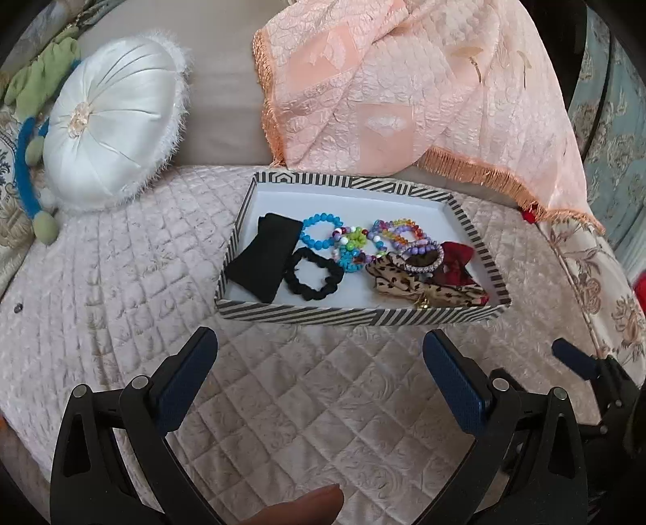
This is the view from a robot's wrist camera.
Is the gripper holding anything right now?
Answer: No, its jaws are open and empty.
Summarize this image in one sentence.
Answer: A shallow box with a striped rim holding beaded bracelets and hair accessories sits on a quilted cover, with black gripper arms in the foreground.
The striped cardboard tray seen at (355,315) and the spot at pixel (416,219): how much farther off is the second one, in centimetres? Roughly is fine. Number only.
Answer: 15
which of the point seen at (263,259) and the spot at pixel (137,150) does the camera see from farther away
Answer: spot at pixel (137,150)
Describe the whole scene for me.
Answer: A sofa or bed is covered with a pale quilted spread, with a round white satin cushion on the left and a pink fringed cloth draped at the back. A white box with a striped rim in the middle holds colorful beaded bracelets, a black scrunchie, a flat black item and some leopard-print and dark red fabric. Black gripper arms with dark blue pads reach in from the bottom, and part of a finger shows at the lower edge.
